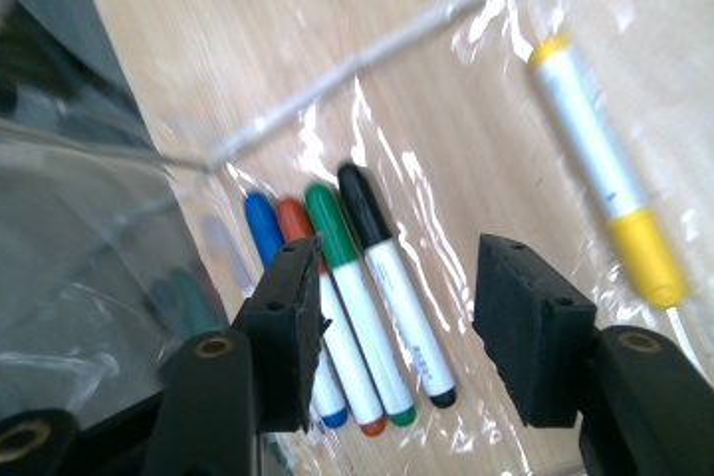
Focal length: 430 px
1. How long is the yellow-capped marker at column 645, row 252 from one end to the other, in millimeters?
I make the yellow-capped marker at column 645, row 252 about 132 mm.
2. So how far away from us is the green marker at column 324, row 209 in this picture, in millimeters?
Roughly 223 mm.
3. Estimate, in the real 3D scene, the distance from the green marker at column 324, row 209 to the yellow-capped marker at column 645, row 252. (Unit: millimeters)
Best guess: 151 mm.
